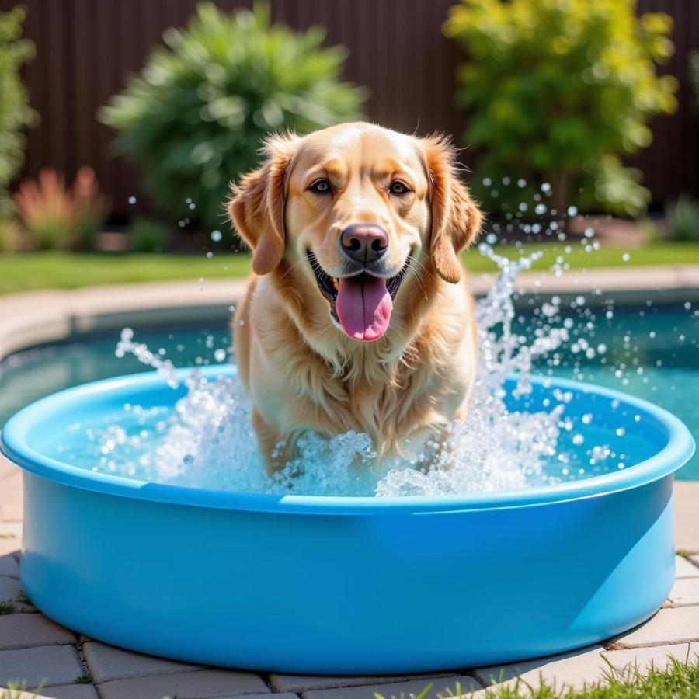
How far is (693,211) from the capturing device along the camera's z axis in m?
12.5

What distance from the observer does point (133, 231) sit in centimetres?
1156

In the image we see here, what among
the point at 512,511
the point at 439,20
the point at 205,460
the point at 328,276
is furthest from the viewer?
the point at 439,20

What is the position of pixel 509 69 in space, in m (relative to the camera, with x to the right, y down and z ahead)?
(1.90, -3.32, 13.03)

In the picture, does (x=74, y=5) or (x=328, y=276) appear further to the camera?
(x=74, y=5)

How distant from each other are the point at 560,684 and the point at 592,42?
1073 cm

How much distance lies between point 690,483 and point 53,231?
8.17m

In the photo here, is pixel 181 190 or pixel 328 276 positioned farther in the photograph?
pixel 181 190

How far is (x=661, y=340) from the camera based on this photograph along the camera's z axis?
26.4 ft

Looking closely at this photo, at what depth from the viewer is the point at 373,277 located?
11.0ft

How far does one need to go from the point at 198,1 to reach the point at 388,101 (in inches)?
109

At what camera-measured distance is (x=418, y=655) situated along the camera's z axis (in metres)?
2.89

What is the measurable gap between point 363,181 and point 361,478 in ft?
3.19

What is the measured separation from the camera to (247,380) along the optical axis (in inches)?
165

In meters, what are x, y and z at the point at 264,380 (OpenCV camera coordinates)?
(-0.28, 0.10, 3.60)

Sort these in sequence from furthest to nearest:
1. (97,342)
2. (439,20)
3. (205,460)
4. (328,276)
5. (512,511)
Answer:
1. (439,20)
2. (97,342)
3. (205,460)
4. (328,276)
5. (512,511)

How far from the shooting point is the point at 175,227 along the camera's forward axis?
12.6m

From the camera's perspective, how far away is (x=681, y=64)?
15328mm

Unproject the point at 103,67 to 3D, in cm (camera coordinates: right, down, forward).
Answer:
(-307, -351, 1370)

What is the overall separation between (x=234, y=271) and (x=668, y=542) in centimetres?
693

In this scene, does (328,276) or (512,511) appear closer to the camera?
(512,511)

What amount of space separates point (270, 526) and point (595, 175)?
35.8ft

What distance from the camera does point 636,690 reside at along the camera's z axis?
103 inches
